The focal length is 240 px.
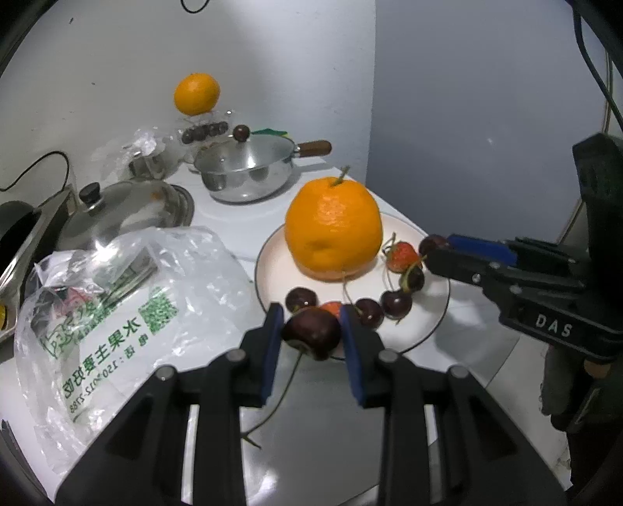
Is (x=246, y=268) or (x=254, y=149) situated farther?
(x=254, y=149)

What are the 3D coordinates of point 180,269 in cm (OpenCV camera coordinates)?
(-12.2, 1.6, 20.0)

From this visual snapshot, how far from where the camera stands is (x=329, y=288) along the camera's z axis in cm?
22.6

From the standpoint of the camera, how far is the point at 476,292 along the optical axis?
0.223 m

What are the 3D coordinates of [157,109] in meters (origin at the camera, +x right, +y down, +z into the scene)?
(-0.369, -0.344, 0.410)

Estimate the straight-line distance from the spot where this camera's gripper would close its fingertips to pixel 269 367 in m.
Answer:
0.054

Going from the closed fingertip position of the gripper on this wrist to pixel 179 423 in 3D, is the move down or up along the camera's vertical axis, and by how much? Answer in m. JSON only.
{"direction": "down", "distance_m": 0.019}

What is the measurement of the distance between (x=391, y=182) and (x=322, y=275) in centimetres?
41.0

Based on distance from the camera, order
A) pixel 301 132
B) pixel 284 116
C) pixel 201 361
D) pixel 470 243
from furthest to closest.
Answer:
pixel 301 132
pixel 284 116
pixel 201 361
pixel 470 243

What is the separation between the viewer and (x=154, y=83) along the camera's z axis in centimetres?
36.4

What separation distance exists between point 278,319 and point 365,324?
0.092 metres

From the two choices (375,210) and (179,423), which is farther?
(375,210)

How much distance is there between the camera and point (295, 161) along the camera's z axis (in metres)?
0.467

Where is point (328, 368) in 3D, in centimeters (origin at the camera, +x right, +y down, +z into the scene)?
(1.5, 9.6, 17.9)

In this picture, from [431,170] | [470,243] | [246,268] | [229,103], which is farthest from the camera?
[229,103]

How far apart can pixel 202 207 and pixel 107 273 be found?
19.7 cm

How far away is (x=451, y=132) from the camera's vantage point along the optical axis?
0.338 m

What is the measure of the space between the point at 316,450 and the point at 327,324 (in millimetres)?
115

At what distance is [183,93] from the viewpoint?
323 millimetres

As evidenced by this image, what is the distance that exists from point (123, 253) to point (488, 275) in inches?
11.91

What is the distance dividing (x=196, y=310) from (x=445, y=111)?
0.479m

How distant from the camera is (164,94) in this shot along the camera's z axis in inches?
15.61

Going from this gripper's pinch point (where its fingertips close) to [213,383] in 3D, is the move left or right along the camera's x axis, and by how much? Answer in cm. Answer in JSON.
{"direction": "left", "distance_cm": 3.0}

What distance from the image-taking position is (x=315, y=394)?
16.3cm

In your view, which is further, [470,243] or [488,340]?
[488,340]

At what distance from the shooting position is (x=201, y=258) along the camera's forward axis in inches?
7.83

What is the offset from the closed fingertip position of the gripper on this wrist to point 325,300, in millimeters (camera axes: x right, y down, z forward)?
(14, 10, 87)
